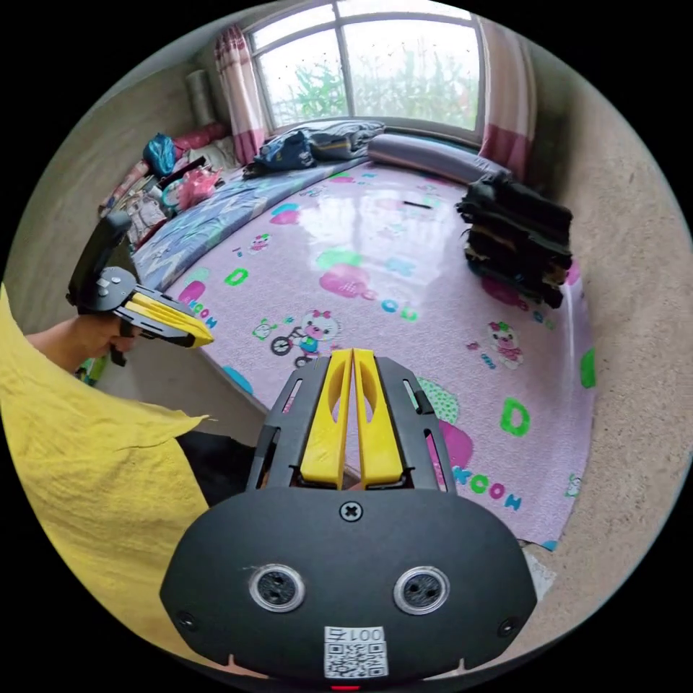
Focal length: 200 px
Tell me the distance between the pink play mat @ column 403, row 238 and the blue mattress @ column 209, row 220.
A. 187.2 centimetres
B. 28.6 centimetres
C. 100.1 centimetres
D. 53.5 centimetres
C. 100.1 centimetres
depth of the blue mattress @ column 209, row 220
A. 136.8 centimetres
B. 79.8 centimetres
B. 79.8 centimetres
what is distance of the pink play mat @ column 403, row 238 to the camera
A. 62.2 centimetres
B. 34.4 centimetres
A. 62.2 centimetres
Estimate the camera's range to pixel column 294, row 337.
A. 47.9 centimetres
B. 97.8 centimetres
A. 47.9 centimetres
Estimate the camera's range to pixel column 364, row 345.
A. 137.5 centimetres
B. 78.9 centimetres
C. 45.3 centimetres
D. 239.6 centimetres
C. 45.3 centimetres
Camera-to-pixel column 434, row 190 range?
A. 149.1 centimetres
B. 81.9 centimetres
B. 81.9 centimetres
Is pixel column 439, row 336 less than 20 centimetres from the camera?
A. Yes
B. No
B. No
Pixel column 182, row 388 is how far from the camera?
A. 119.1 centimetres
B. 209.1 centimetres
A. 119.1 centimetres
